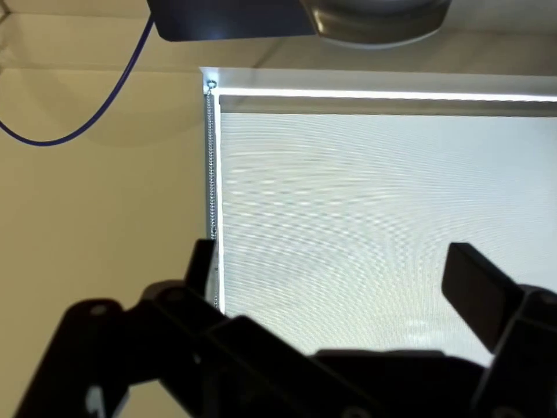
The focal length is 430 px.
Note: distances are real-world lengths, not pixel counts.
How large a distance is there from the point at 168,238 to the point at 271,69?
369 millimetres

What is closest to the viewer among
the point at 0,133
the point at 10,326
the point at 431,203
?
the point at 10,326

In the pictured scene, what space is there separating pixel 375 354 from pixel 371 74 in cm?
82.1

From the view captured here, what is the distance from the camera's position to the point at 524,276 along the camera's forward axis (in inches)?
34.48

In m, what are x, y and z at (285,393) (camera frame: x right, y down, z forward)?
(0.001, 0.032, 0.074)

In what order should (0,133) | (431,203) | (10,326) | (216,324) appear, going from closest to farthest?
(216,324), (10,326), (0,133), (431,203)

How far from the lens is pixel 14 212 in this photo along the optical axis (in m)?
0.663

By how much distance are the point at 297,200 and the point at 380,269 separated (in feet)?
0.666

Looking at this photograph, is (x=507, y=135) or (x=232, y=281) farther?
(x=507, y=135)

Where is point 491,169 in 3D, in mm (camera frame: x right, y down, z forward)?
(444, -82, 928)

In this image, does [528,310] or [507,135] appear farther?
[507,135]

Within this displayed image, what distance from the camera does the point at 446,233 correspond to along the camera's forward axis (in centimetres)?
86.7

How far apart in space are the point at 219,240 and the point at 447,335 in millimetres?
455

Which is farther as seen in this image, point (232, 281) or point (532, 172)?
point (532, 172)

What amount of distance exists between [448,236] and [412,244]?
0.261 ft

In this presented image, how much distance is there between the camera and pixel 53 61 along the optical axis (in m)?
0.730

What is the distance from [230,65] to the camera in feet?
2.587

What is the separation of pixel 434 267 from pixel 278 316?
321 mm

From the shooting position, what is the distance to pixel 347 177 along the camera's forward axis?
0.857 meters

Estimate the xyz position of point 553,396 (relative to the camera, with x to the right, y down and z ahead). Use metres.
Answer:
(0.047, 0.032, 0.077)

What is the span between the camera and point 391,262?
2.713 feet

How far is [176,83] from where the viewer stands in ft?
2.556

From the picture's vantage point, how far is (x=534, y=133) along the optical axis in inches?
38.38
